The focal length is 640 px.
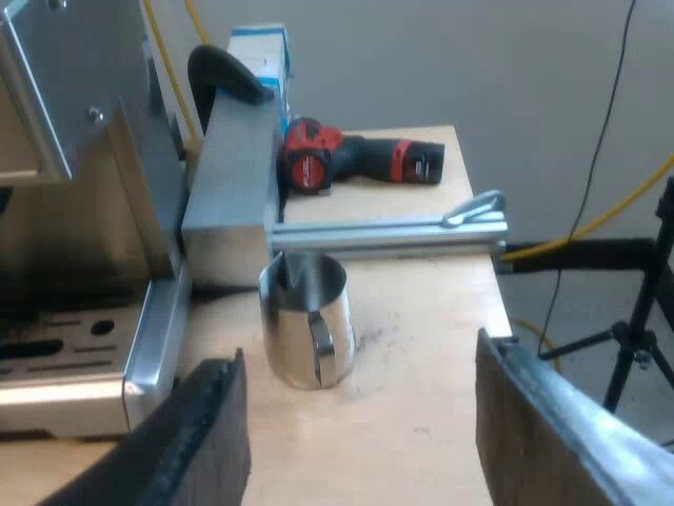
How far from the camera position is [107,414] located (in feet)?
1.618

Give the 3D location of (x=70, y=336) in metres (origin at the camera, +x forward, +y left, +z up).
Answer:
(0.529, 0.225, -0.059)

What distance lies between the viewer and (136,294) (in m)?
0.563

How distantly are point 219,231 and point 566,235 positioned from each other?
4.148ft

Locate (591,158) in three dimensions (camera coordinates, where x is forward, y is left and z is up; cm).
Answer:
(152.6, -57.7, 25.0)

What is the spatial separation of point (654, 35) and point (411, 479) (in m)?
1.212

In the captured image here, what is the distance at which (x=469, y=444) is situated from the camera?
498 millimetres

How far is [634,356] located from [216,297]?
0.671m

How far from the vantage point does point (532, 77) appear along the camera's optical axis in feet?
4.618

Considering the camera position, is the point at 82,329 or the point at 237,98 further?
the point at 237,98

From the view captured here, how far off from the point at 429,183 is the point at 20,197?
0.443m

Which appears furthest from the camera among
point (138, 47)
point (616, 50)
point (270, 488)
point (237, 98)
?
point (616, 50)

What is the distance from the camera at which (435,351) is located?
57.2cm

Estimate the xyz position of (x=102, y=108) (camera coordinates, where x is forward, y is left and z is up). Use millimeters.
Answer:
(450, 169, 109)

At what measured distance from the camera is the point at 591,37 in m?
1.344

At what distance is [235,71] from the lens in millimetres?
812

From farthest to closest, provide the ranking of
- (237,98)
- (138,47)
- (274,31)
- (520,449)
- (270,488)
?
(274,31), (237,98), (138,47), (270,488), (520,449)

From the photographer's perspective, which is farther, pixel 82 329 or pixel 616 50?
pixel 616 50

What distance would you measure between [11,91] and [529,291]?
1.491 meters

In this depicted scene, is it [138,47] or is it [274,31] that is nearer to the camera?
[138,47]

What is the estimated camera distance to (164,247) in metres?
0.565

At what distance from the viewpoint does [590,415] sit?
92mm

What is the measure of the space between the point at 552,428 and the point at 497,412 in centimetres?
2.4
